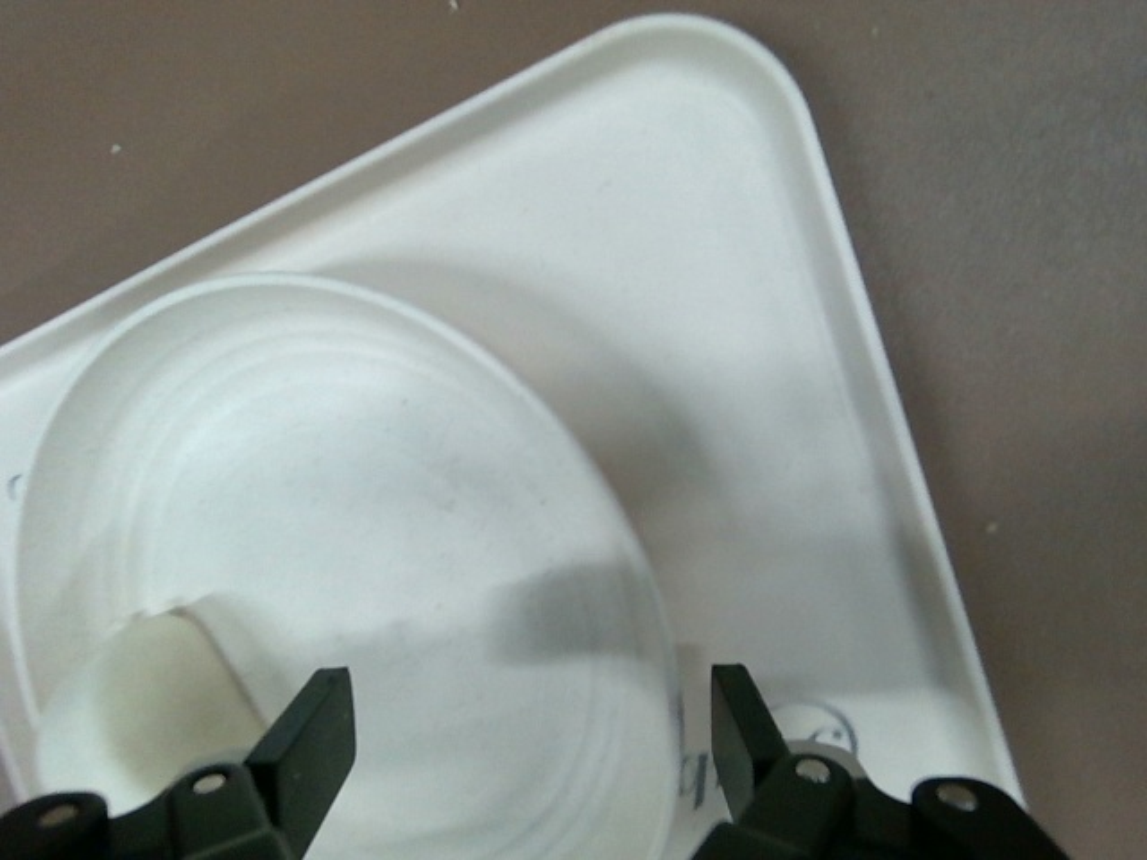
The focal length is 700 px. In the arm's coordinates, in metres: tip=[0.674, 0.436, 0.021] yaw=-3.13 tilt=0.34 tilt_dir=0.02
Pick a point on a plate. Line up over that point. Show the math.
Plate: at (284, 461)
Spot straight below the gripper: (548, 666)
Gap right in the image ~ -0.077 m
Gap up in the image ~ 0.049 m
Image right, in the arm's axes = (cos(yaw), sin(yaw)) = (cos(-3.13), sin(-3.13)) = (-1.000, -0.012)
Image up, in the arm's axes = (-sin(yaw), cos(yaw)) = (0.012, -1.000)
Move = gap right * image right + gap up * image up = -0.077 * (-1.000, -0.012) + 0.049 * (0.012, -1.000) = (0.078, -0.048) m
Target = tip + move = (0.674, 0.436) + (0.078, -0.048) = (0.752, 0.388) m
Length of the move = sqrt(0.078**2 + (-0.048)**2) = 0.092 m
Lined up before the move (within 0.02 m)? 0.092 >= 0.02, so no
